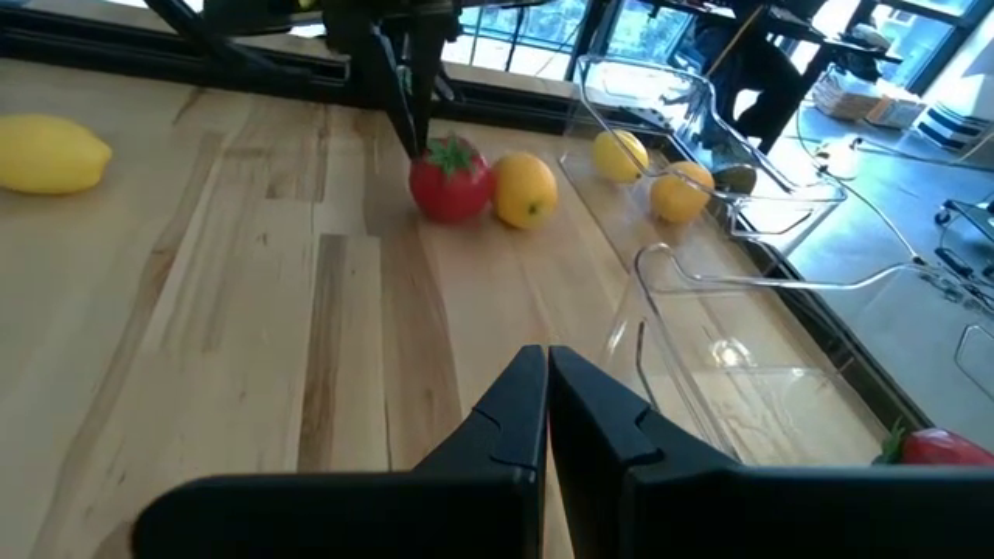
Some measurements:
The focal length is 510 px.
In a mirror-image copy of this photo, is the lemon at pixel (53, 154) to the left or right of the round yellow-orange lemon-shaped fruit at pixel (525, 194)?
right
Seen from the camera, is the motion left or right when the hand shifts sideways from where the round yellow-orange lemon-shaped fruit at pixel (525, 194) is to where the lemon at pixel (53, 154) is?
left
